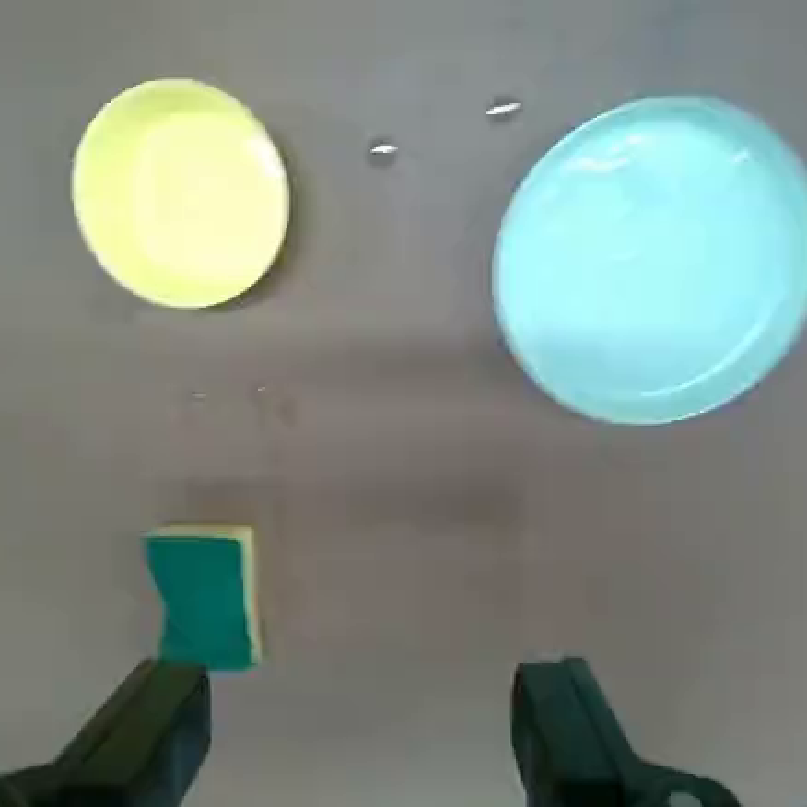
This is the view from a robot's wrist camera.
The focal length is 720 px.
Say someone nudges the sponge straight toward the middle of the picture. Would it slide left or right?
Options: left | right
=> right
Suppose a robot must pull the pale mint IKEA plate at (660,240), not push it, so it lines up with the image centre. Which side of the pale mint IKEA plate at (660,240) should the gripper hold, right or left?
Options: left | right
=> left
